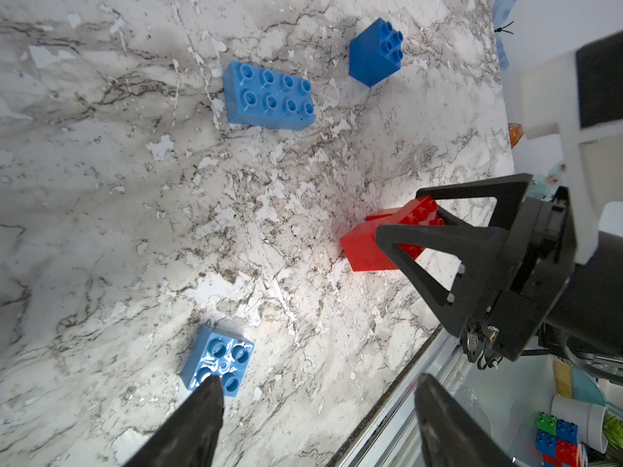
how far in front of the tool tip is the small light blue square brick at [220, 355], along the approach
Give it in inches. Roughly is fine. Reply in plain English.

For the fingertips to be even with the small light blue square brick at [220, 355], the arm must advance 2 inches.

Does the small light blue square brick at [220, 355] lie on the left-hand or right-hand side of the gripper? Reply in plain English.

Horizontally, the small light blue square brick at [220, 355] is offset from the gripper to the left.

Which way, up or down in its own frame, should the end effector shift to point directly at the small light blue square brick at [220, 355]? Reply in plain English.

To aim directly at the small light blue square brick at [220, 355], the end effector must shift, in its own frame, down.

